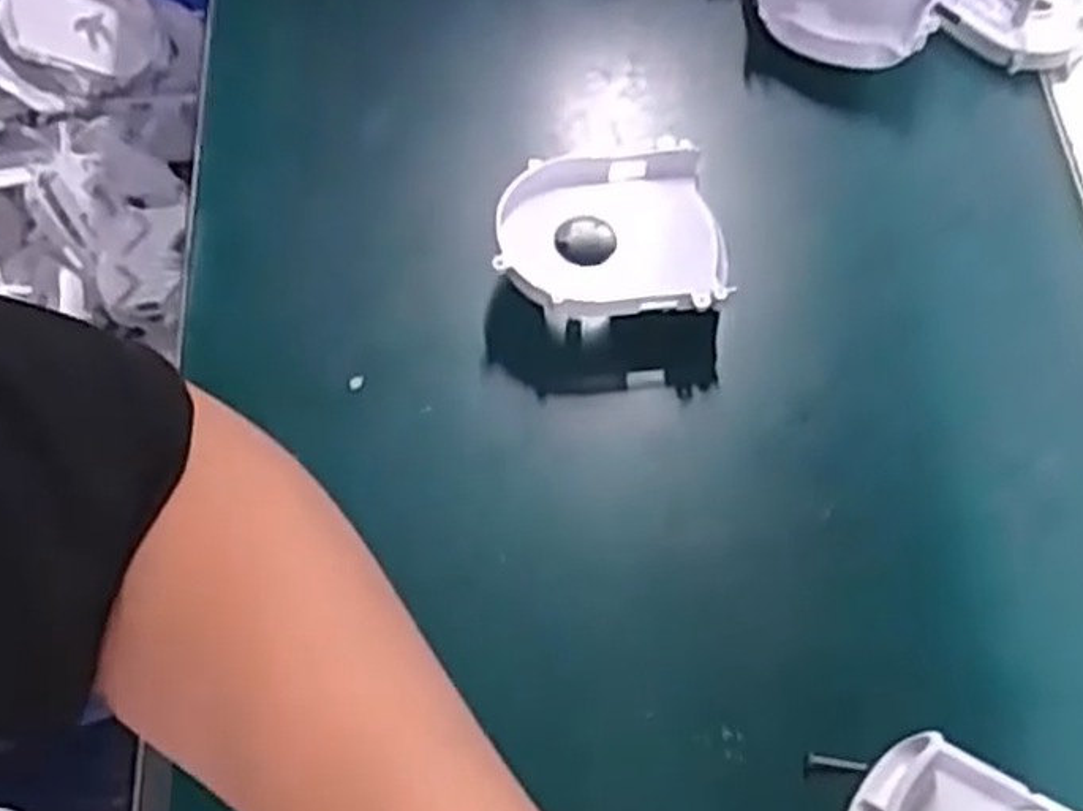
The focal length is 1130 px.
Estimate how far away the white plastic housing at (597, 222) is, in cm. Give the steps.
Endpoints: (494, 237), (723, 237)
Physical size ≈ 8.5 cm
Size in pixels = 723 - 494 = 229 px
Distance = focal length × physical size / size in pixels = 1130 × 8.5 / 229 = 41.9 cm
